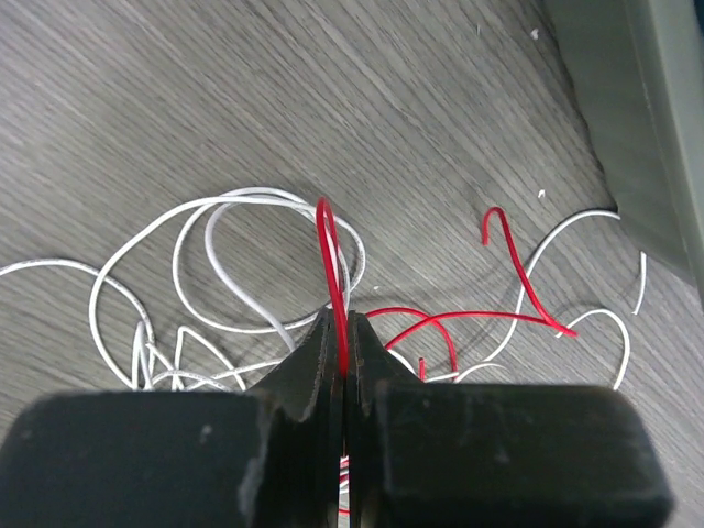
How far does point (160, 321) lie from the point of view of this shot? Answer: 15.3 centimeters
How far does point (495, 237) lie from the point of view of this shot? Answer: 16.9 centimeters
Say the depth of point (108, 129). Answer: 12.5 centimeters
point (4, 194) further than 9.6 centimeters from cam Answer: Yes
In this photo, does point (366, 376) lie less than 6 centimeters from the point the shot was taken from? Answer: No
